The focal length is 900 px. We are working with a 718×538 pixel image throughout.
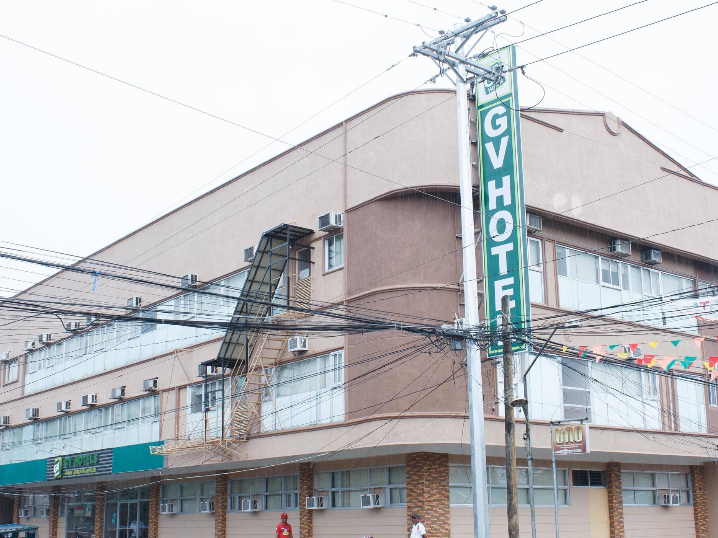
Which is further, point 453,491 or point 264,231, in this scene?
point 264,231

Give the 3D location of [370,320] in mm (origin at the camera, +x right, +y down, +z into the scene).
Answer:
(272, 1261, 22034)

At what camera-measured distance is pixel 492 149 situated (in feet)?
79.2

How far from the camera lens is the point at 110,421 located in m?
36.7

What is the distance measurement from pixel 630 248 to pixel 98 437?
22509mm

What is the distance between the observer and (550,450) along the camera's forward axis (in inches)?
999

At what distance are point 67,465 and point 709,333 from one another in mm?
24745

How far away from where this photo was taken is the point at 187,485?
33.1 m

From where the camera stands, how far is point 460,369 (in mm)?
23558

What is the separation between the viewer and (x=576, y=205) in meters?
27.3

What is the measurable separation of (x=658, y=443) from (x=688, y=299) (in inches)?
195

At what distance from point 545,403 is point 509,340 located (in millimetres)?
7110

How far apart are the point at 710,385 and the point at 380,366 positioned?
47.4ft

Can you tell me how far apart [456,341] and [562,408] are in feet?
23.0

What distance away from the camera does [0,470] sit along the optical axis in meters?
40.7

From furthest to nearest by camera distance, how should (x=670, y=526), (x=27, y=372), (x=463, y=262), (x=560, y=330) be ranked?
(x=27, y=372)
(x=670, y=526)
(x=560, y=330)
(x=463, y=262)

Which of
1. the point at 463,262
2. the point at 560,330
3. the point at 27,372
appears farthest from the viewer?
the point at 27,372

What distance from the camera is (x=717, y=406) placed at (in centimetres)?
3177

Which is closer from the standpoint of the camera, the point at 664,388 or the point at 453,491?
the point at 453,491

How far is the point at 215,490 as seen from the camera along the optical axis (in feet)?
103

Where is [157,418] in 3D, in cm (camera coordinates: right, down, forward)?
(-742, 551, 3327)

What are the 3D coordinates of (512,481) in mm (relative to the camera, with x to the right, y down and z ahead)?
(3144, 4366, 18467)

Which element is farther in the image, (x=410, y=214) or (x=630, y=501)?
(x=630, y=501)
